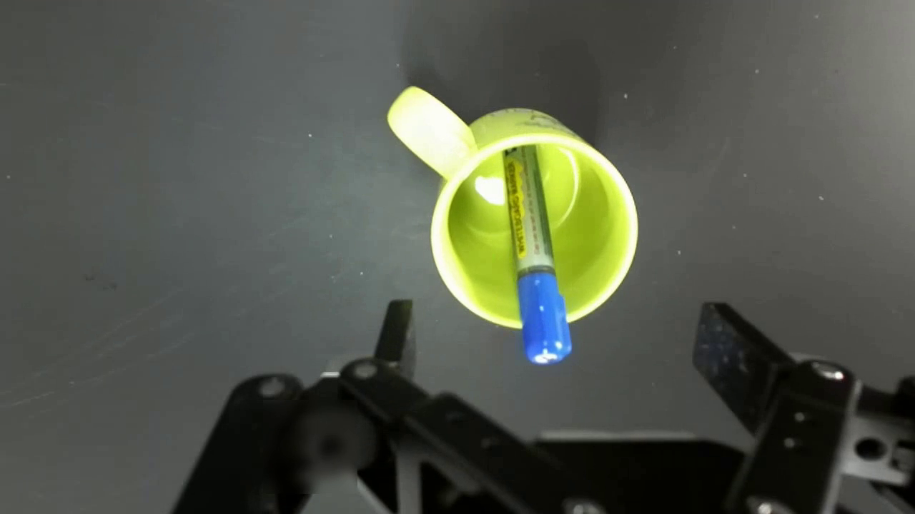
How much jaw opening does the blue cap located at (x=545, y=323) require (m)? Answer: around 0.019 m
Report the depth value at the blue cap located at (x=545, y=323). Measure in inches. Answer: around 8.6 in
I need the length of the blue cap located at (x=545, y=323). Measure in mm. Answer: around 40 mm
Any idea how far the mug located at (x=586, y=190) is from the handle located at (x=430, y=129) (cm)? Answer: around 9.9 cm
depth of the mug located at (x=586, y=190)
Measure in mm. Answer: around 283 mm
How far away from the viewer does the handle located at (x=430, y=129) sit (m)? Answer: around 0.230 m
